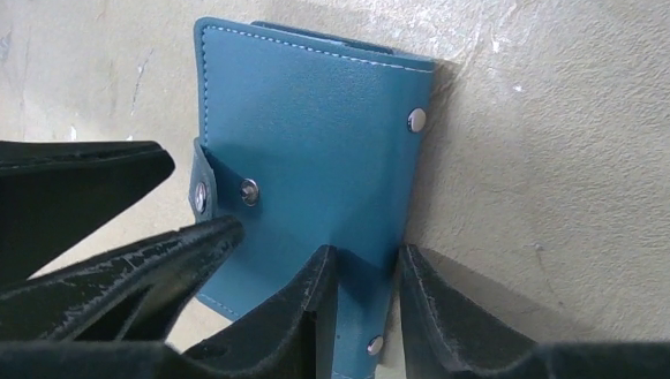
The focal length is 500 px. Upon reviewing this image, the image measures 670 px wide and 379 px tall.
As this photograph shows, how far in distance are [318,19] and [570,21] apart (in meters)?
0.076

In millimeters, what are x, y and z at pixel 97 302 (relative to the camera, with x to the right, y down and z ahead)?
(-49, 23, 106)

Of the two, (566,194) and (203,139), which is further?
(203,139)

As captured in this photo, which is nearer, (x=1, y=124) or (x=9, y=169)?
(x=9, y=169)

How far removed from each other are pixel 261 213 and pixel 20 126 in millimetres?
230

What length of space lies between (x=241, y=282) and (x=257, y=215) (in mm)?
31

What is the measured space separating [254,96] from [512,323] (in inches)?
3.94

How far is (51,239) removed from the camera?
0.472 feet

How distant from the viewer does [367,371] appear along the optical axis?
0.535 ft

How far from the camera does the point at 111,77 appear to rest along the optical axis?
0.791 feet

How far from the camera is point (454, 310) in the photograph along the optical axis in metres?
0.091

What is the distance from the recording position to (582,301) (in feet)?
0.393

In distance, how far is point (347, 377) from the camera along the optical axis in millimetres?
165

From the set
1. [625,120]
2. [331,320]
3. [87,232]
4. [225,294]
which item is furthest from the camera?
[225,294]

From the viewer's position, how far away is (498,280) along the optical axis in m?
0.133

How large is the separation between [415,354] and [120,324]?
71mm

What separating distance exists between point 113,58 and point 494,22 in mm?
181

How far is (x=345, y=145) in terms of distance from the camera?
0.460 ft

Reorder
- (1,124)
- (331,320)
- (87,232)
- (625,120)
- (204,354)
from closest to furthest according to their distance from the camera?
(204,354) < (625,120) < (331,320) < (87,232) < (1,124)

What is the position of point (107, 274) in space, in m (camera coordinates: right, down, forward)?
(-0.050, 0.019, 0.113)

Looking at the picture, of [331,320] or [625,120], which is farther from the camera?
[331,320]

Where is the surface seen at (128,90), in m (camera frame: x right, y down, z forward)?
(-0.092, -0.044, 0.234)

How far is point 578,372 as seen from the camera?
3.2 cm
